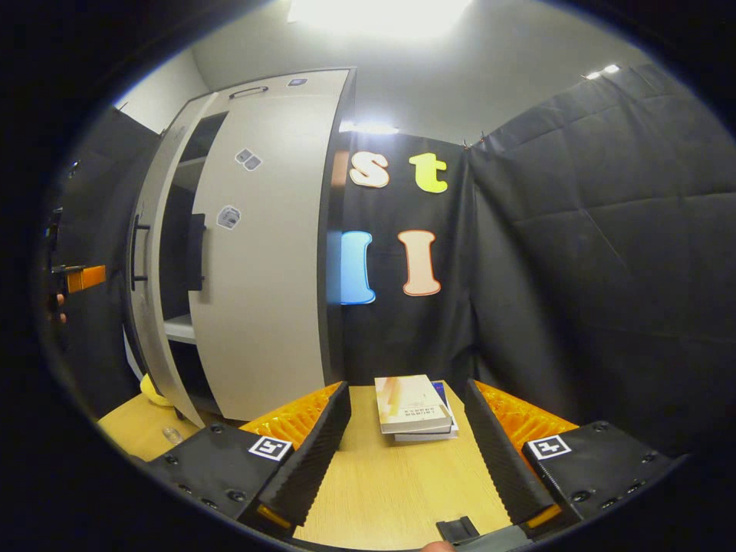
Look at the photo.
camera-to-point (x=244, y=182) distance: 38 cm
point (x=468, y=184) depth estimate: 109 cm
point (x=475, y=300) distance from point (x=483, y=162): 78 cm
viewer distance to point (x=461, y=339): 102 cm
